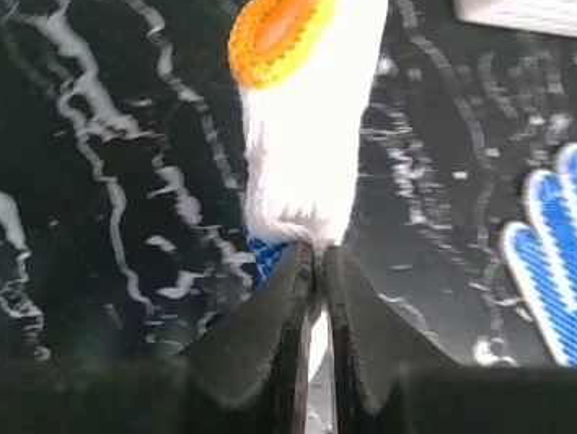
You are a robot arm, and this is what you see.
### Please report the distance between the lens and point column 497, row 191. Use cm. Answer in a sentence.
Point column 497, row 191 lies at roughly 35.8 centimetres from the camera.

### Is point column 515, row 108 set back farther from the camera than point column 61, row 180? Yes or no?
yes

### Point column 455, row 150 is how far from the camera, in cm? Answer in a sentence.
The photo places point column 455, row 150 at a depth of 34.8 centimetres.

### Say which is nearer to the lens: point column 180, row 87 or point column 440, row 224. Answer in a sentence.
Of point column 180, row 87 and point column 440, row 224, the camera is closer to point column 180, row 87.

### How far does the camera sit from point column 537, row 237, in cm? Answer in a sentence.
From the viewpoint of this photo, point column 537, row 237 is 36.4 centimetres away.

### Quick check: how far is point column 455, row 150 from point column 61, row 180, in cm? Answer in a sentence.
The actual distance between point column 455, row 150 and point column 61, row 180 is close to 20.3 centimetres.

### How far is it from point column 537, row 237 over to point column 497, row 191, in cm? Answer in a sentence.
The Euclidean distance from point column 537, row 237 to point column 497, row 191 measures 3.7 centimetres.

